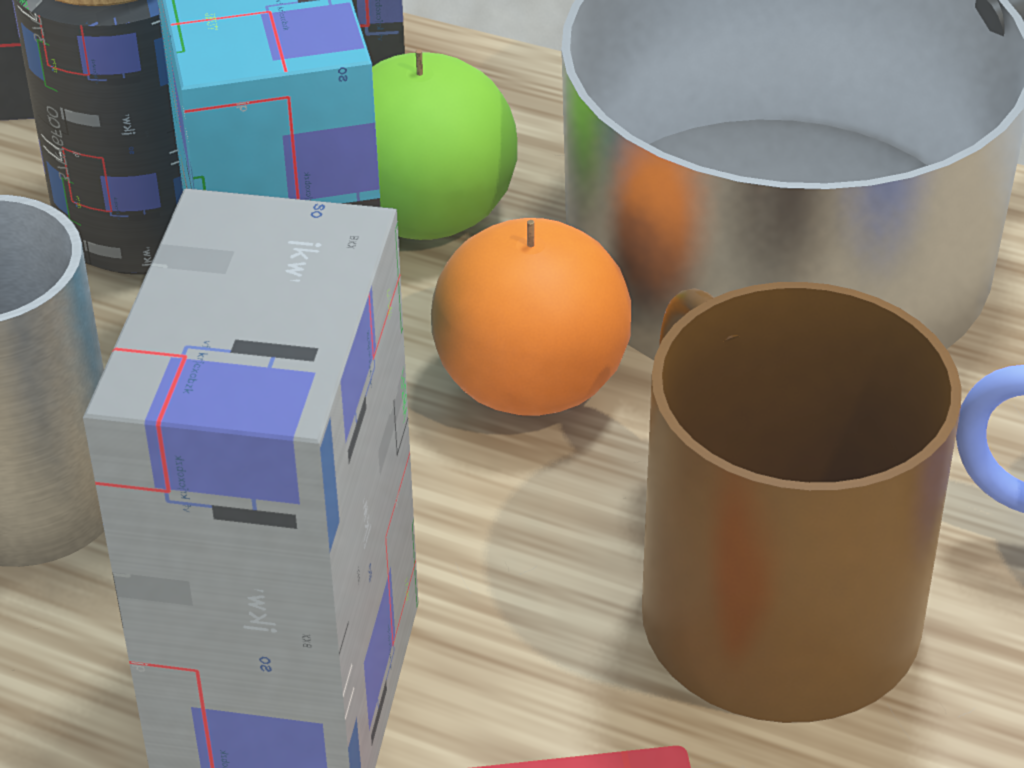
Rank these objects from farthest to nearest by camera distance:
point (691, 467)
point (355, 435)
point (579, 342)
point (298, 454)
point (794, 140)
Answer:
point (794, 140)
point (579, 342)
point (691, 467)
point (355, 435)
point (298, 454)

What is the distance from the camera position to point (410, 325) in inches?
33.64

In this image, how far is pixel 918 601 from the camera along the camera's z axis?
2.311 ft

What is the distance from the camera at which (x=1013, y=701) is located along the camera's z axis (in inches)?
28.31

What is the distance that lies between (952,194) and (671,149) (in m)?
0.17

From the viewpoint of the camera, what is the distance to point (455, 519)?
780 millimetres

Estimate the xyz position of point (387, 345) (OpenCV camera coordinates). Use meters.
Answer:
(-0.035, -0.011, 0.647)

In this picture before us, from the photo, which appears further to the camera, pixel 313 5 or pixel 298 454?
pixel 313 5

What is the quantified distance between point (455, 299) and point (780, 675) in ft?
0.58

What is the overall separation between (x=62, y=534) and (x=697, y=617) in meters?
0.22

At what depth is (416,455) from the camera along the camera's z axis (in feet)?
2.63

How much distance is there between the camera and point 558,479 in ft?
2.60

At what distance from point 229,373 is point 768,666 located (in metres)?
0.21

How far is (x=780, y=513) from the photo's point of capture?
652 mm

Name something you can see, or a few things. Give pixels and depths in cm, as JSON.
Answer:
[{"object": "pot", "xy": [797, 127], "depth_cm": 93.7}]

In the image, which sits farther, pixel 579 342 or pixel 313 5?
pixel 579 342

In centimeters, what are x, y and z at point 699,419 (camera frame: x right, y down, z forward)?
(6.0, 1.1, 73.3)

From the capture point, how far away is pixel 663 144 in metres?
0.93
